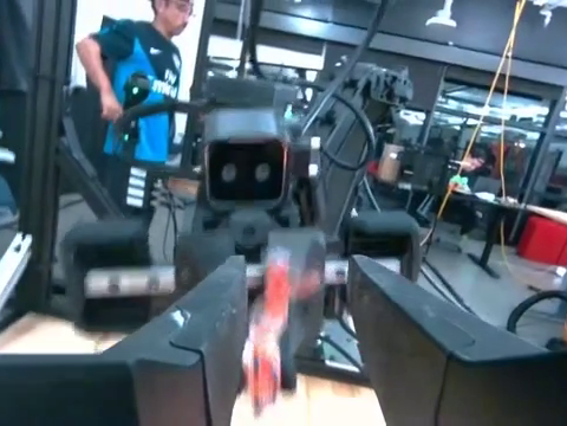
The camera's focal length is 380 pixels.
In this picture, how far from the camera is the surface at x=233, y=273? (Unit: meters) 0.092 meters.
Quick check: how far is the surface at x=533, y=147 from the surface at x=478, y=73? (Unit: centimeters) 102.5 centimeters.
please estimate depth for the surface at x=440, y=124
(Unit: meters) 4.204 meters.
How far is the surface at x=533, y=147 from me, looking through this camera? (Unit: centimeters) 426.1 centimeters.
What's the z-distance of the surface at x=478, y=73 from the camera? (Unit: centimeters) 407.0 centimeters.
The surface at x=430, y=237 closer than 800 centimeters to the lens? Yes.
